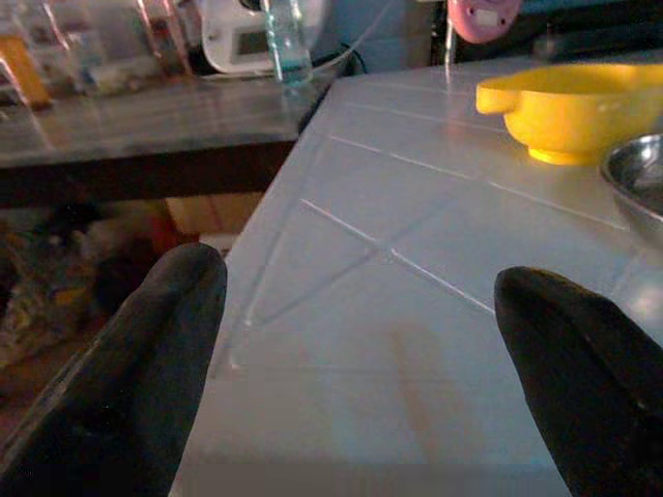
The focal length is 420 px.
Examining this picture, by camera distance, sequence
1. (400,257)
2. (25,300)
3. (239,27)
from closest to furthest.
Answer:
(400,257) → (239,27) → (25,300)

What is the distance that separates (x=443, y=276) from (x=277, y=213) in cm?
13.3

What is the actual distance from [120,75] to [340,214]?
88.0 centimetres

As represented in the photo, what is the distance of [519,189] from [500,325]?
213 mm

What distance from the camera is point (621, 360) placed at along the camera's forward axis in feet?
0.208

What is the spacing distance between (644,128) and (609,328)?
0.273m

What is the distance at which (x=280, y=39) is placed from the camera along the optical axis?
2.290ft

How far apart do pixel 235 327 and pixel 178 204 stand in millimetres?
1047

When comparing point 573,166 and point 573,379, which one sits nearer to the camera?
point 573,379

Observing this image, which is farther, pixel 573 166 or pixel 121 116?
pixel 121 116

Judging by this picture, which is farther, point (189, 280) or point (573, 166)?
point (573, 166)

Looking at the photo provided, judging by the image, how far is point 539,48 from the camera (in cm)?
66.0

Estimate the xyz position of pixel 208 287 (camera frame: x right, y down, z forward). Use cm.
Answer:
(-2.6, 0.9, 8.8)

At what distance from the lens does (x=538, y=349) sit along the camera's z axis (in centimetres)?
8.3

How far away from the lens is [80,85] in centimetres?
103.2

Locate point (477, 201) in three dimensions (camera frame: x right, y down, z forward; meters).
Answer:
(0.094, -0.030, 0.282)

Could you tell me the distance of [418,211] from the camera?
0.278 meters

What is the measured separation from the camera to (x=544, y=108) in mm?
283

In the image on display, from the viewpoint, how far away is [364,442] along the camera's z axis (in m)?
0.142

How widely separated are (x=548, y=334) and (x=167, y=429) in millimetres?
70

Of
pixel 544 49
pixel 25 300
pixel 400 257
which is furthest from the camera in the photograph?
pixel 25 300

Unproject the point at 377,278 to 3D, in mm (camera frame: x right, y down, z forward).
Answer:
(22, 17, 221)

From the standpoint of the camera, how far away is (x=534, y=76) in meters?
0.341
